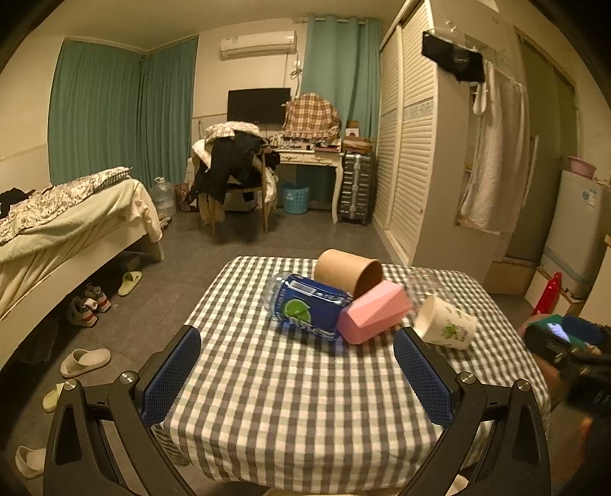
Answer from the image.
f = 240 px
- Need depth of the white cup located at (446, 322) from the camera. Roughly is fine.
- 26 cm
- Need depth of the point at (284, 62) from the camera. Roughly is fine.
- 196 cm
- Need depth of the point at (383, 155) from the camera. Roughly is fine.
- 202 cm
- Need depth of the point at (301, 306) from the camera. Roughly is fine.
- 29 cm
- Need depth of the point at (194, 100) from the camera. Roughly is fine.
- 228 cm
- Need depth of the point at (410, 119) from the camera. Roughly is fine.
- 133 cm
